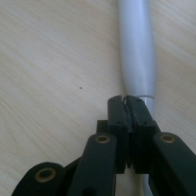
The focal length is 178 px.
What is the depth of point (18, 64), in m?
0.14
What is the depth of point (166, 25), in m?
0.16
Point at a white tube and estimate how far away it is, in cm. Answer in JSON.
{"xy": [137, 45], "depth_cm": 13.3}
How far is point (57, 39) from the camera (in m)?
0.15
